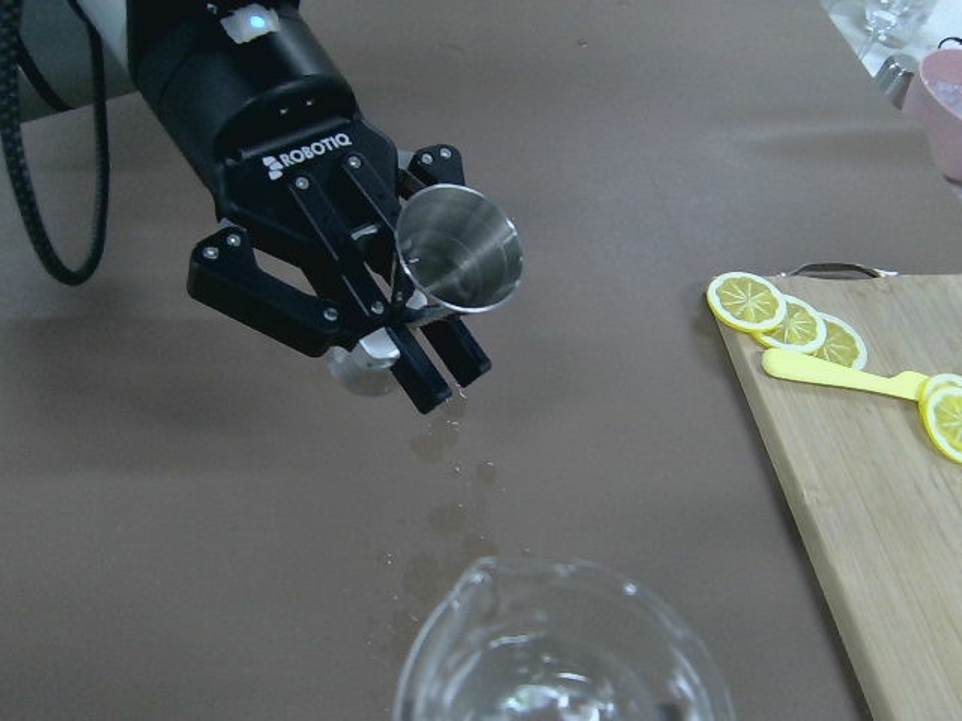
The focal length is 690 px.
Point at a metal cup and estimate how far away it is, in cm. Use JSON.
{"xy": [459, 248], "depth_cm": 27.0}
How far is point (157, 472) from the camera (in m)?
0.41
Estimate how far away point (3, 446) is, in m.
0.40
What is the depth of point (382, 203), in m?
0.28
